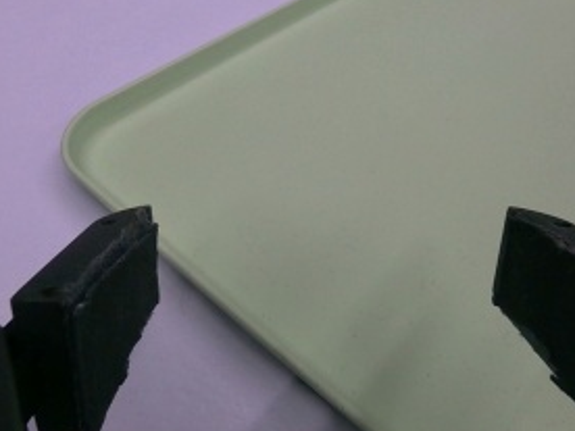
Compute the depth of pixel <209, 388> in camera coordinates. Give it in inches. Digits only.
5.9

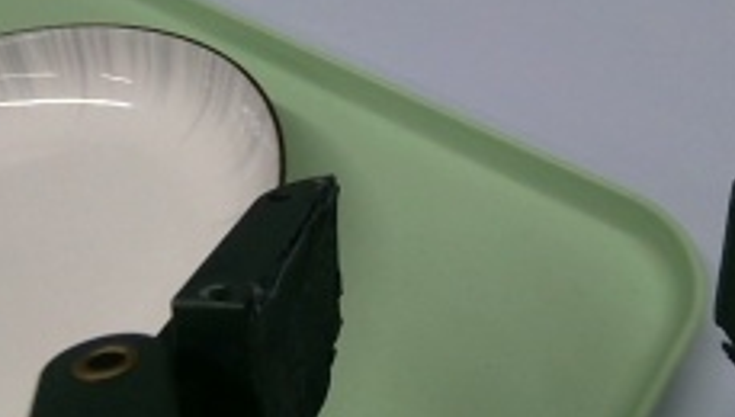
Compute the depth of pixel <136, 283> in camera coordinates. Give it in inches. Digits only.
9.0

